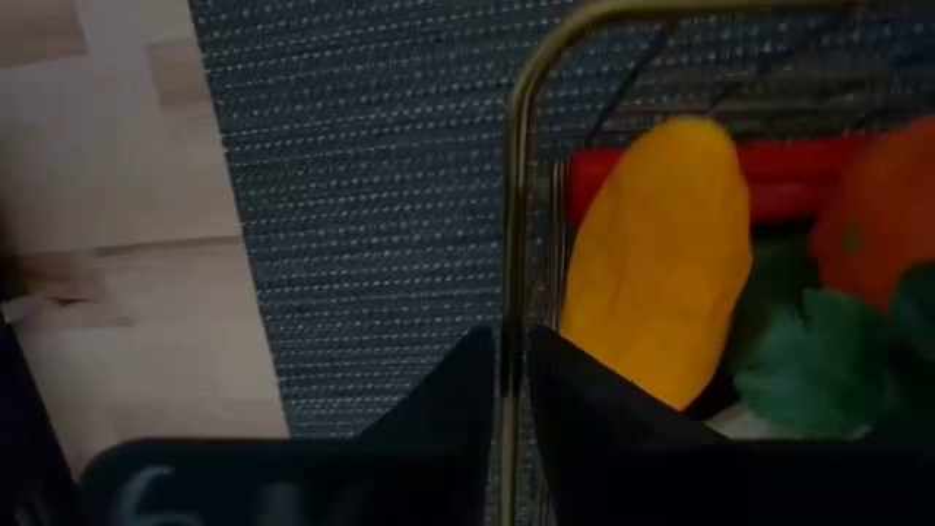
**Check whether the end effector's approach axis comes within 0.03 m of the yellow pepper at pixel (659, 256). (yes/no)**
No.

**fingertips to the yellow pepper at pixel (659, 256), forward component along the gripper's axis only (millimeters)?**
Looking down the gripper's axis, the fingertips are behind the yellow pepper at pixel (659, 256) by 13 mm.

